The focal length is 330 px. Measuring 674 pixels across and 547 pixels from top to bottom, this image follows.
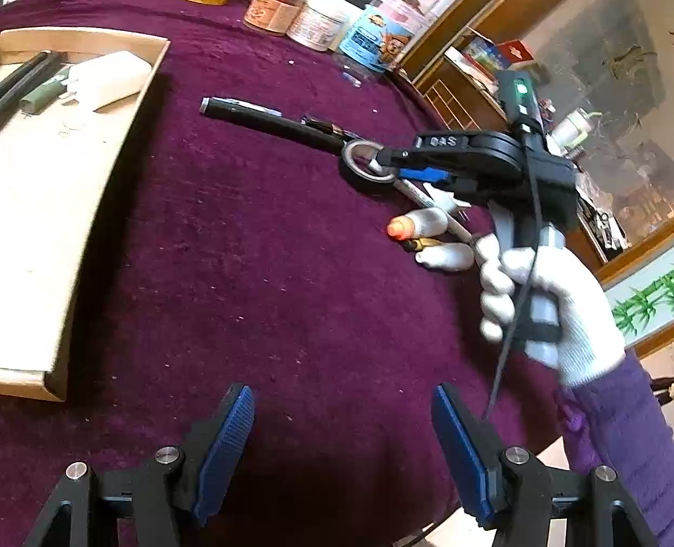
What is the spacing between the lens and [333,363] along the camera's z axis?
189mm

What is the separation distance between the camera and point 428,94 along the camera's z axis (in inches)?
52.96

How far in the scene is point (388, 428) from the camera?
18.5cm

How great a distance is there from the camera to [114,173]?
0.168 meters

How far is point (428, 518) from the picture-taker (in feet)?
0.532

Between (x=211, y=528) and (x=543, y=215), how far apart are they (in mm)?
254

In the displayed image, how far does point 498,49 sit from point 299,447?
149.0cm

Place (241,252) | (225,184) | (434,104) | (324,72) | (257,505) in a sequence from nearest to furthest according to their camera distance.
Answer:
1. (257,505)
2. (241,252)
3. (225,184)
4. (324,72)
5. (434,104)

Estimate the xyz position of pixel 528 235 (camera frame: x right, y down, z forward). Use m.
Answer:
(0.129, -0.029, 0.198)

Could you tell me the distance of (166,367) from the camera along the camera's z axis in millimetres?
135

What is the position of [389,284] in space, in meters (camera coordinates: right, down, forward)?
(0.041, 0.009, 0.254)

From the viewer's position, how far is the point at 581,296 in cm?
16.4

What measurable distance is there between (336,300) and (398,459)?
10.9 cm

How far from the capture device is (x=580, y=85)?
90.8 cm

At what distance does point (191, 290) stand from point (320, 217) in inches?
4.73

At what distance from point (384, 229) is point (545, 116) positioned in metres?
1.130

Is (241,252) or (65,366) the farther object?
(241,252)

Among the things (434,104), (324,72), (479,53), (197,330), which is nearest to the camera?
(197,330)

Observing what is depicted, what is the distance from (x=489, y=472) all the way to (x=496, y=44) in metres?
1.489

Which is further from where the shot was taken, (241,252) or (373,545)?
(241,252)

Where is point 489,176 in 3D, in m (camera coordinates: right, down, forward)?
(0.104, -0.068, 0.205)

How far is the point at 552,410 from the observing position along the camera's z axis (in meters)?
0.312

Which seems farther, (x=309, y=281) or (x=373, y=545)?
(x=309, y=281)
